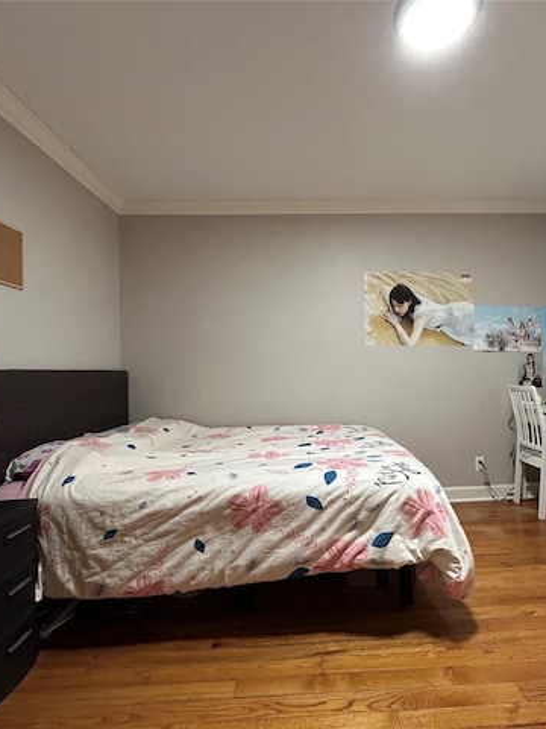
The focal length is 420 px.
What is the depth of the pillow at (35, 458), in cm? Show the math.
Edge pixels: (5, 482), (66, 440)
True span ≈ 32.5 cm
Apparent span = sqrt((66 - 5)^2 + (482 - 440)^2) = 74 px
Distance = focal length * true span / apparent span = 420 * 32.5 / 74 = 184.5 cm
